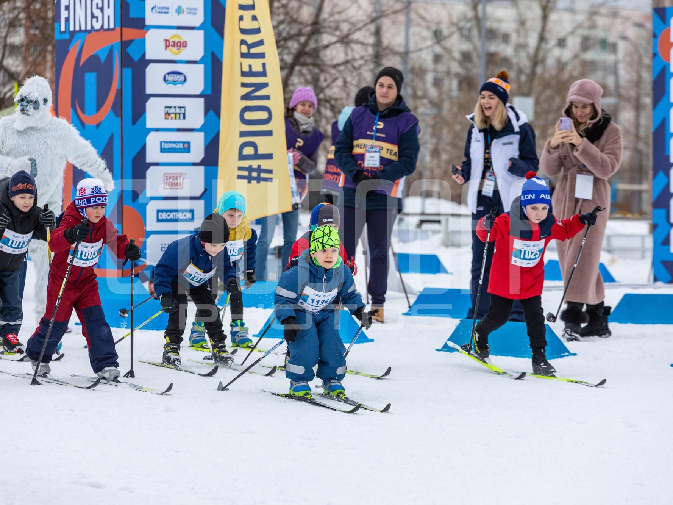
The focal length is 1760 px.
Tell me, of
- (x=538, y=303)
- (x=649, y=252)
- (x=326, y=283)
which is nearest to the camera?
(x=326, y=283)

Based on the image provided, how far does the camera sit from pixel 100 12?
15.5 meters

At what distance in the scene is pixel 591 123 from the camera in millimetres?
14699

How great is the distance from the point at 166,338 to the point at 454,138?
170 ft

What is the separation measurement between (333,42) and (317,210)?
21.5 meters

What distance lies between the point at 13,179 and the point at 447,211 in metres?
30.1

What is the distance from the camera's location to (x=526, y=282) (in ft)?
38.9

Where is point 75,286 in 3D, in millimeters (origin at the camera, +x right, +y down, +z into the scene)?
(-1601, 209, 10773)

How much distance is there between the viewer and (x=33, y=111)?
1371 centimetres

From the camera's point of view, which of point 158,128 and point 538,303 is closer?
point 538,303

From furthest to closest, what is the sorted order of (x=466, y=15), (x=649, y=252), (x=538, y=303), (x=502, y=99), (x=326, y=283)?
(x=466, y=15), (x=649, y=252), (x=502, y=99), (x=538, y=303), (x=326, y=283)

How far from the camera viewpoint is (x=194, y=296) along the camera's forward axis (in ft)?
39.9

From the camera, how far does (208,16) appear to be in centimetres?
1581

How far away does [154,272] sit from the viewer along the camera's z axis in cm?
1162

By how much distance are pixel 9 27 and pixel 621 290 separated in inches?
743

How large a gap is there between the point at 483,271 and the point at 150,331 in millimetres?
3467

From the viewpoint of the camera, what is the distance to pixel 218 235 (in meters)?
11.4

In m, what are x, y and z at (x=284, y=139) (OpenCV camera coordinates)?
(-0.50, -1.07, 16.69)

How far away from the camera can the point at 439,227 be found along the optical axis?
38.4 m

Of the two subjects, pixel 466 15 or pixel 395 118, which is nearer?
pixel 395 118

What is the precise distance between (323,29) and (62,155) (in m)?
19.6

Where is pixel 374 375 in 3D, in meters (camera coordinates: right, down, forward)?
(0.24, 0.79, 11.27)

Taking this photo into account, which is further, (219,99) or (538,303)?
(219,99)
